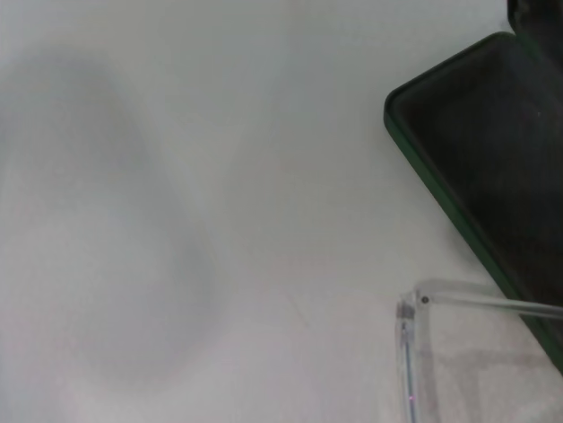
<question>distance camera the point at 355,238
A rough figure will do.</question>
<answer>About 23 cm.</answer>
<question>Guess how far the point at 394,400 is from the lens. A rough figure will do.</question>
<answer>About 21 cm.</answer>
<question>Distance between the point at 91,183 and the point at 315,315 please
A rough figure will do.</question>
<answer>About 12 cm.</answer>
